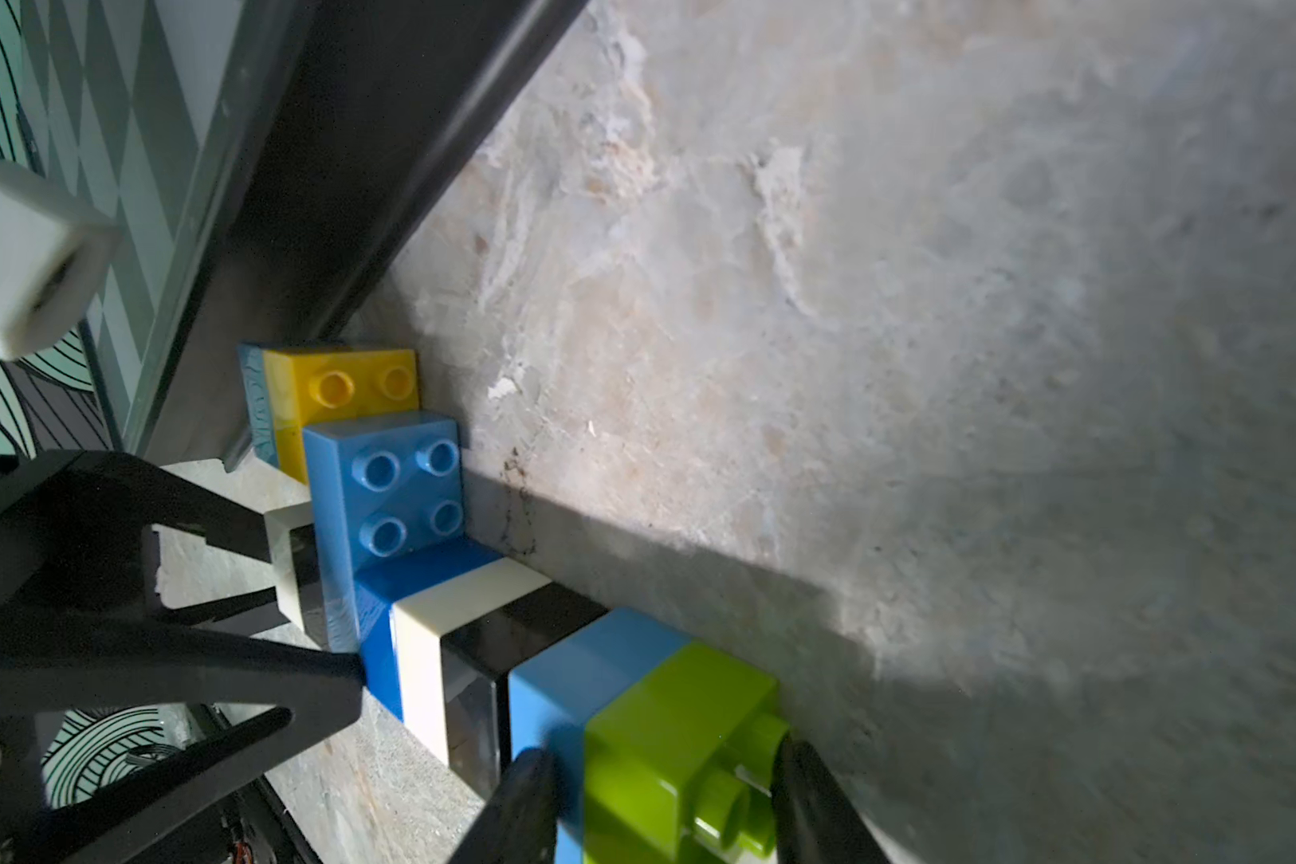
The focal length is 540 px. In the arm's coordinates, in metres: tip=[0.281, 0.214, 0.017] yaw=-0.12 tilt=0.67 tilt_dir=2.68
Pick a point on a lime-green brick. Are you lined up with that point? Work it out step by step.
Lime-green brick: at (646, 787)
Spot straight below the gripper: (658, 771)
Error right in the image ≈ 0.004 m
Error up in the image ≈ 0.006 m, after correcting for the viewing angle (in raw pixels, the point is below the landing spot)
Image right, in the arm's axes = (cos(yaw), sin(yaw)) = (cos(-0.12), sin(-0.12)) = (0.993, -0.120)
Image up, in the arm's axes = (-sin(yaw), cos(yaw)) = (0.120, 0.993)
Move = error right × image right + error up × image up = 0.004 × (0.993, -0.120) + 0.006 × (0.120, 0.993) = (0.005, 0.005) m
New position = tip + move = (0.281, 0.214) + (0.005, 0.005) = (0.286, 0.219) m
Length of the move = √(0.005² + 0.005²) = 0.007 m
Lined up (within 0.02 m)? 0.007 < 0.02, so yes
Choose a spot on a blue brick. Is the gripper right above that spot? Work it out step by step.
Blue brick: at (253, 401)
Spot straight below the gripper: (658, 771)
Error right in the image ≈ -0.144 m
Error up in the image ≈ 0.049 m
Image right, in the arm's axes = (cos(yaw), sin(yaw)) = (cos(-0.12), sin(-0.12)) = (0.993, -0.120)
Image up, in the arm's axes = (-sin(yaw), cos(yaw)) = (0.120, 0.993)
Move = error right × image right + error up × image up = -0.144 × (0.993, -0.120) + 0.049 × (0.120, 0.993) = (-0.137, 0.066) m
New position = tip + move = (0.281, 0.214) + (-0.137, 0.066) = (0.144, 0.280) m
Length of the move = √((-0.137)² + 0.066²) = 0.152 m
Lined up (within 0.02 m)? 0.152 ≥ 0.02, so no
